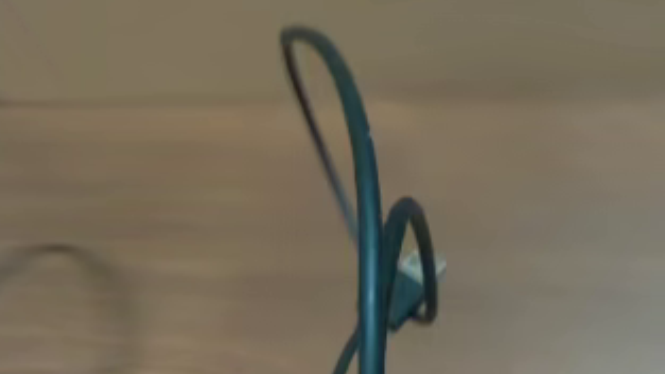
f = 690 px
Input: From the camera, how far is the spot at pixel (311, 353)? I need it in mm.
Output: Roughly 452 mm from the viewpoint.
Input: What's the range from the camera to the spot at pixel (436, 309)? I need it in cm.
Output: Its depth is about 43.8 cm.
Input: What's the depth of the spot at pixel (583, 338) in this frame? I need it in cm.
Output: I'd estimate 40.6 cm.
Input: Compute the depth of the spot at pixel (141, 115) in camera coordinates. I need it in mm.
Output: It's roughly 645 mm from the lens.
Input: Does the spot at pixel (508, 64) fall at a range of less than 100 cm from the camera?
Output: yes
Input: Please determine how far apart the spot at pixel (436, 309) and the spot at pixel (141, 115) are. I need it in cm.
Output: Somewhere around 34.8 cm.
